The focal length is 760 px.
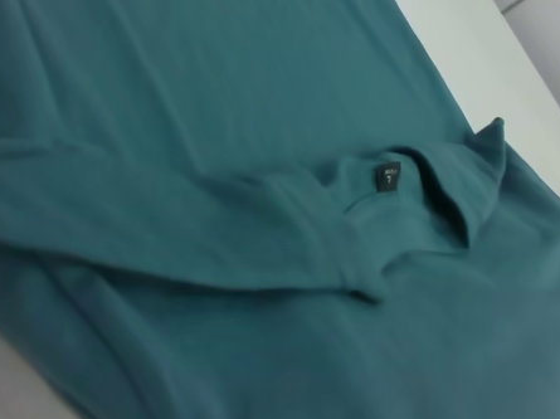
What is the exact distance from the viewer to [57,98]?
0.886 feet

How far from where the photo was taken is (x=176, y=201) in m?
0.285

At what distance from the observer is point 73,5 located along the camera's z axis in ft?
1.003

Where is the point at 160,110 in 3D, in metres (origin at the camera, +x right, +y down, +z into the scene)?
(-0.049, -0.041, 0.311)

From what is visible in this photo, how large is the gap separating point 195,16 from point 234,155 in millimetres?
80

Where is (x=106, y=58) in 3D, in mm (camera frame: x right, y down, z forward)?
(-70, -61, 304)

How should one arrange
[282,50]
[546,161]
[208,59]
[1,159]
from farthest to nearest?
[546,161] → [282,50] → [208,59] → [1,159]

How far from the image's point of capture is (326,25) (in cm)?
48.5

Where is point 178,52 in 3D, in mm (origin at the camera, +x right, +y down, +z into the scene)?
(-46, -71, 345)

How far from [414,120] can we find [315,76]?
101 millimetres

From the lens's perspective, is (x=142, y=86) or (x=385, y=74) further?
(x=385, y=74)

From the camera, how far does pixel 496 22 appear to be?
877 mm

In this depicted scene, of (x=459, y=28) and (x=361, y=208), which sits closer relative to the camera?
(x=361, y=208)

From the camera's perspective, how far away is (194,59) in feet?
1.155

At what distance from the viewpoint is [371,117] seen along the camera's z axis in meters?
0.467

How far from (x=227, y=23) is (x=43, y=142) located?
168 millimetres

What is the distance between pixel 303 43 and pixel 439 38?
0.886ft

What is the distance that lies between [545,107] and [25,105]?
0.700 metres

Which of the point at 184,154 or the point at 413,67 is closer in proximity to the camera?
the point at 184,154

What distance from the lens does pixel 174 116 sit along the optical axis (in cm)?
31.3

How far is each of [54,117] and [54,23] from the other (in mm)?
49

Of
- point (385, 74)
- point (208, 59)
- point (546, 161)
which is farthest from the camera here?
point (546, 161)

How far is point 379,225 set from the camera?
1.303 feet
